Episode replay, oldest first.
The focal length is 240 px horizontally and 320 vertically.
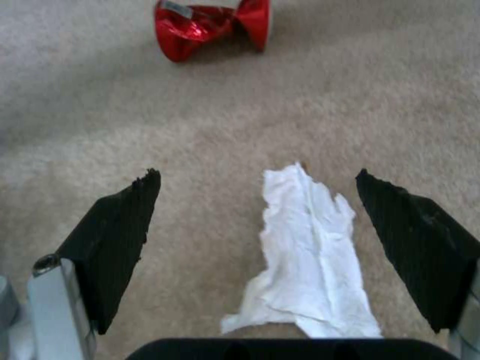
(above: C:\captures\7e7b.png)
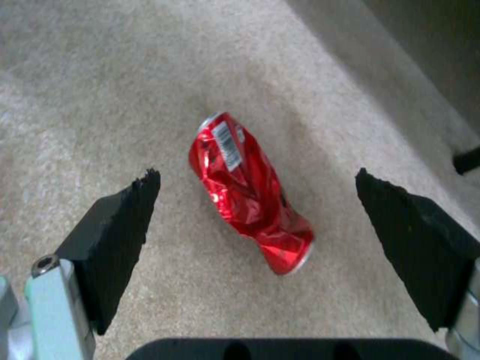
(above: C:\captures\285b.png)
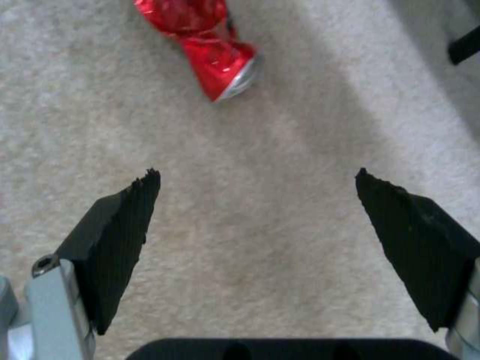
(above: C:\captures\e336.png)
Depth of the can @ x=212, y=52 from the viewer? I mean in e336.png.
Around 17.5 centimetres

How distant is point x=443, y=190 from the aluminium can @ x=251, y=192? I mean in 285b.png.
Around 34.0 centimetres

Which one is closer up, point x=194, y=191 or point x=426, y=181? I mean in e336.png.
Point x=194, y=191

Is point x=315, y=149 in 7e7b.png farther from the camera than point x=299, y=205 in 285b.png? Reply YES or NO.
NO

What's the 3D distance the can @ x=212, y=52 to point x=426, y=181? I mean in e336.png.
Around 28.5 centimetres

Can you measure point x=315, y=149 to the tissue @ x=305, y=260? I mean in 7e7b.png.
Around 9.6 centimetres

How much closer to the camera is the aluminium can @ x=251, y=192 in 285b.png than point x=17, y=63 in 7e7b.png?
11.5 centimetres

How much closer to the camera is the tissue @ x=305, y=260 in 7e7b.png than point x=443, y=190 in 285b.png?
20.3 centimetres

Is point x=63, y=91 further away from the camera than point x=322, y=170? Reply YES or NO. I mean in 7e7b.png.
YES

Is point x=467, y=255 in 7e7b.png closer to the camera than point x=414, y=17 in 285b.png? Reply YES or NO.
YES

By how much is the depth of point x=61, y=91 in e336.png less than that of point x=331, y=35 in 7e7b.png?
11.7 centimetres

